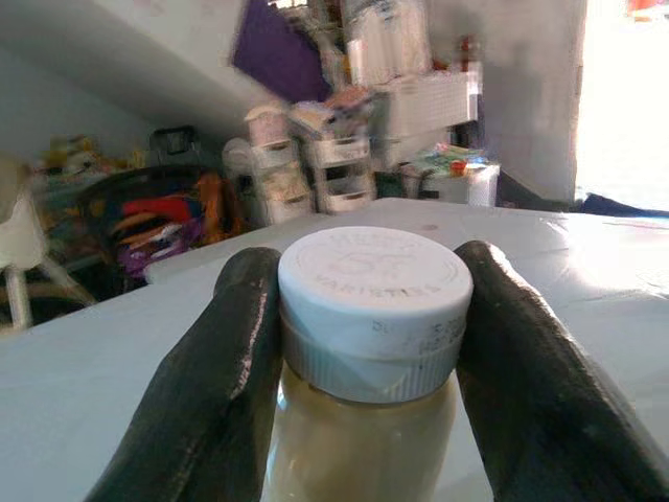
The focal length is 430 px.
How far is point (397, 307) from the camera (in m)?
0.066
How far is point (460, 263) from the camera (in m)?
0.084
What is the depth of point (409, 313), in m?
0.066
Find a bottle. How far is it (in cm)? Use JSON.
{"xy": [374, 298], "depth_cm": 6.8}
